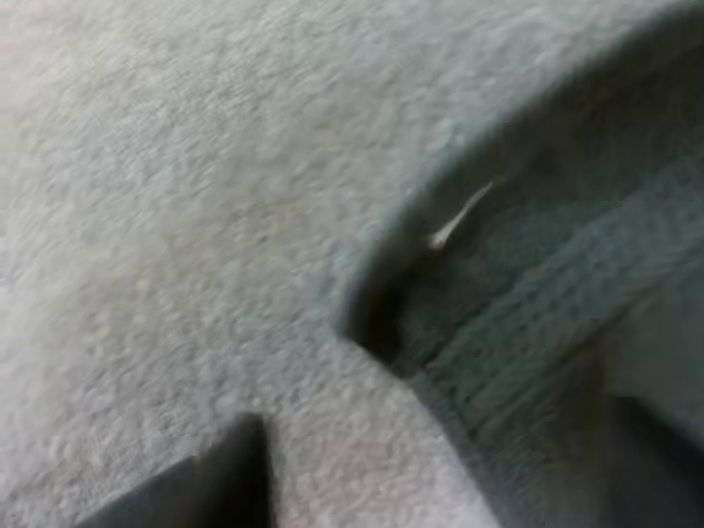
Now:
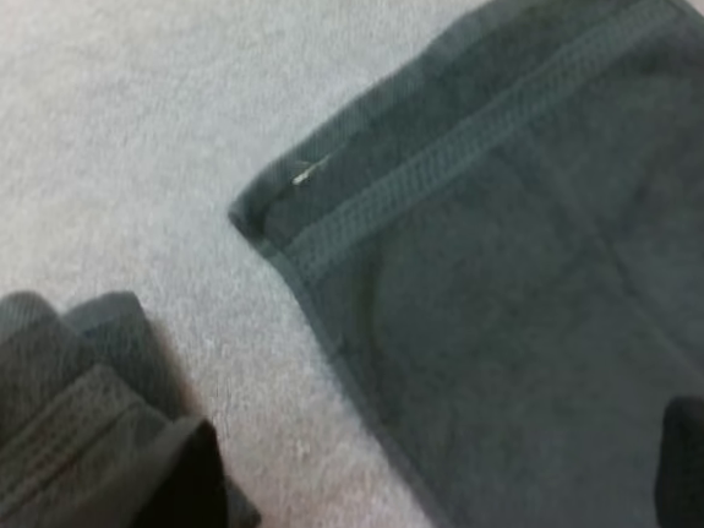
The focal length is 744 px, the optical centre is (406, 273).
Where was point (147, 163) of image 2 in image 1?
[187, 213]
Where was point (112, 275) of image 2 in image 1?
[162, 408]
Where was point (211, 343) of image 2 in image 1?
[326, 521]
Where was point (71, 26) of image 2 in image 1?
out of view
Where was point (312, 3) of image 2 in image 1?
out of view
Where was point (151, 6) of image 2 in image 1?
out of view
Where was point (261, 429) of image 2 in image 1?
out of view
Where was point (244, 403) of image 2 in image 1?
out of view
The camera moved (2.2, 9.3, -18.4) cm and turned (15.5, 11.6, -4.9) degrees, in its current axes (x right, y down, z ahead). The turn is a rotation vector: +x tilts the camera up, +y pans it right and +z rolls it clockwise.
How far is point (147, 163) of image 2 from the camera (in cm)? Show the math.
Same point in image 1: (187, 213)
Lens distortion: small
With the camera's turn undone = (187, 213) rotated by (-15.5, -11.6, 4.9) degrees = (4, 393)
Disparity in y = 393 - 163 = 230 px
Pixels from centre = 393 - 273 = 120 px
Depth = (focal length × move down - pixels from centre × move ahead) / disparity = (744 × 9.3 - 120 × (-18.4)) / 230 = (6919.2 - (-2208)) / 230 = 9127.2 / 230 = 39.7 cm
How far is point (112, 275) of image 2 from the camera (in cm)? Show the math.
Same point in image 1: (162, 408)
Lens distortion: small
With the camera's turn undone = (162, 408) rotated by (-15.5, -11.6, 4.9) degrees = (-77, 625)
Disparity in y = 625 - 275 = 350 px
Pixels from centre = 625 - 273 = 352 px
Depth = (focal length × move down - pixels from centre × move ahead) / disparity = (744 × 9.3 - 352 × (-18.4)) / 350 = (6919.2 - (-6476.8)) / 350 = 13396 / 350 = 38.3 cm
